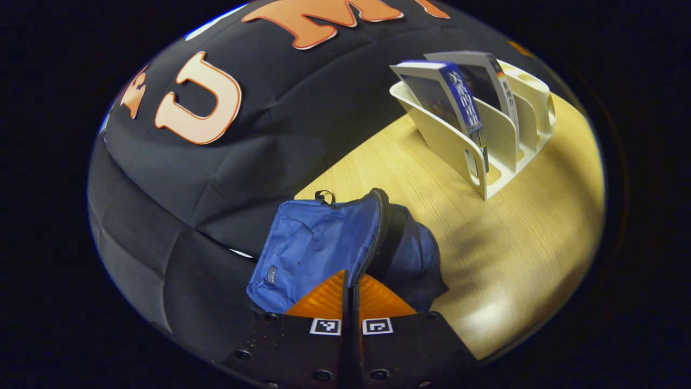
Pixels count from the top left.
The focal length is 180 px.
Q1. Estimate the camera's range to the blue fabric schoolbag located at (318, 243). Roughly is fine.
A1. 0.33 m.

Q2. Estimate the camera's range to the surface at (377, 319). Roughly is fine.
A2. 0.07 m.

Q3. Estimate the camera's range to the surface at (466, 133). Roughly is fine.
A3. 0.18 m.

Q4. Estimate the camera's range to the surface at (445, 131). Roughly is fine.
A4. 0.21 m.

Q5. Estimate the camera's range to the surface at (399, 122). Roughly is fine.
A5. 0.51 m.

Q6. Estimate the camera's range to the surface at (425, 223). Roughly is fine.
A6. 0.30 m.

